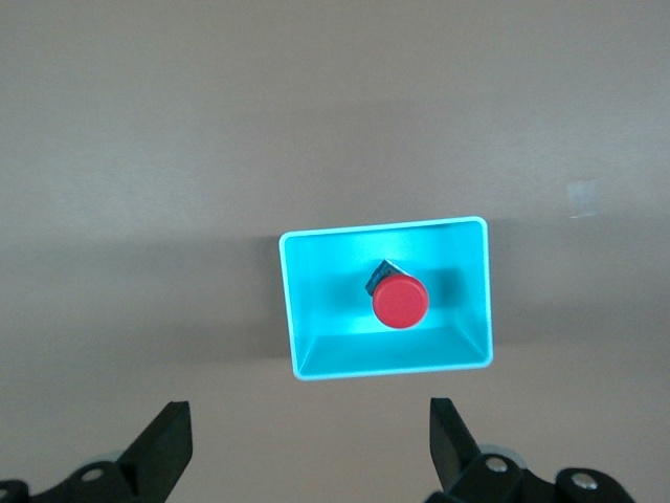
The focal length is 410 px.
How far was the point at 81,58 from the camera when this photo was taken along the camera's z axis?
33.7 centimetres

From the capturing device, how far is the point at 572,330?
35.5 centimetres

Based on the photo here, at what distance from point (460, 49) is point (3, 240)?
0.430 metres

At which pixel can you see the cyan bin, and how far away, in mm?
[294, 304], 300 mm

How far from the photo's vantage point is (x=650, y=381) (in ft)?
1.180

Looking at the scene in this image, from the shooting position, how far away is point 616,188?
33.6 centimetres

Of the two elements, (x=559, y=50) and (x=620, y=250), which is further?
(x=620, y=250)

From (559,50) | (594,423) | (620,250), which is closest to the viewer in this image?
(559,50)

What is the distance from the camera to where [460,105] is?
33.1cm

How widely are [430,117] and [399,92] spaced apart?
0.033 m

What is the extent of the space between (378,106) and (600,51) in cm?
18.1

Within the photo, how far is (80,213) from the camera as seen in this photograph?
35.7 centimetres

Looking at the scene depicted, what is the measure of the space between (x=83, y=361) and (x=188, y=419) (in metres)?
0.296

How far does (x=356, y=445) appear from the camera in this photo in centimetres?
38.0

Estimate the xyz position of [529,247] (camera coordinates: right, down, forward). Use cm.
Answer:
(16.4, -0.7, 34.6)

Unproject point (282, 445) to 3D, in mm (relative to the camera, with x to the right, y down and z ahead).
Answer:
(-53, 180, 383)

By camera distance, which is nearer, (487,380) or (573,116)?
(573,116)

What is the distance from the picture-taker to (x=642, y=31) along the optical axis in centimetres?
31.7
